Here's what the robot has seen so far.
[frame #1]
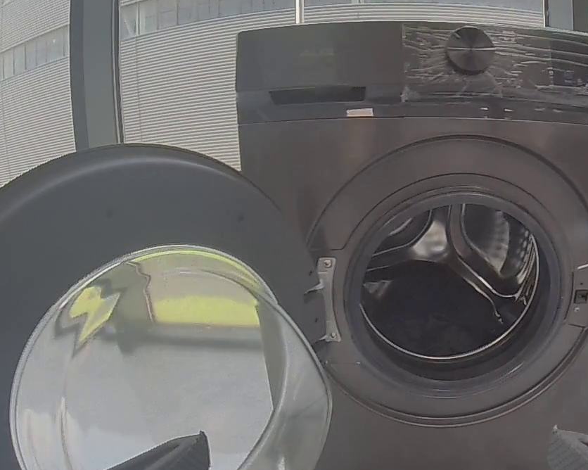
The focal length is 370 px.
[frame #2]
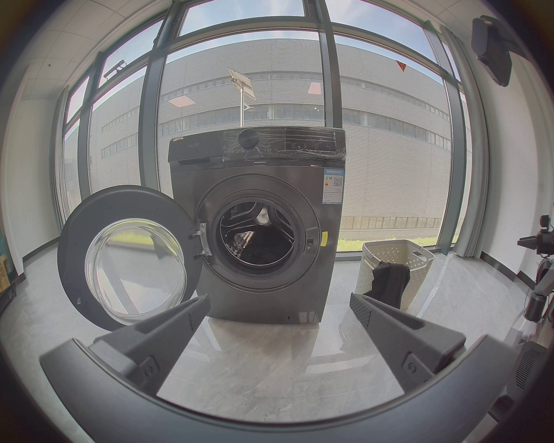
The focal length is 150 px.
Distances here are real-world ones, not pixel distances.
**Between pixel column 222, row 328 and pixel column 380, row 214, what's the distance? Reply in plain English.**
135.5 cm

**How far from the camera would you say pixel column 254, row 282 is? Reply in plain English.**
I'd say 56.9 cm.

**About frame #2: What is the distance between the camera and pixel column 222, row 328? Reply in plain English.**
Around 61.8 cm.

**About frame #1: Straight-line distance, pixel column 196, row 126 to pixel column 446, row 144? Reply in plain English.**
Approximately 94.8 cm.

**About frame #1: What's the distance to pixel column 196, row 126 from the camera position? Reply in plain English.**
The depth is 118.6 cm.

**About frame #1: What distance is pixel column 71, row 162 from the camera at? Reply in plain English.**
It's roughly 26.1 cm from the lens.

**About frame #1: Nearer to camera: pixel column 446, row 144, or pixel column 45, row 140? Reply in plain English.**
Pixel column 446, row 144 is closest.

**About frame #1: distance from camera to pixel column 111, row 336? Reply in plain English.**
I'd estimate 28.5 cm.

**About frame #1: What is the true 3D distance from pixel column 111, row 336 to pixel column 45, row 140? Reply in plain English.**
Roughly 131.6 cm.

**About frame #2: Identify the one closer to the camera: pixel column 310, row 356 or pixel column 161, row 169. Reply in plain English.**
Pixel column 310, row 356 is nearer the lens.

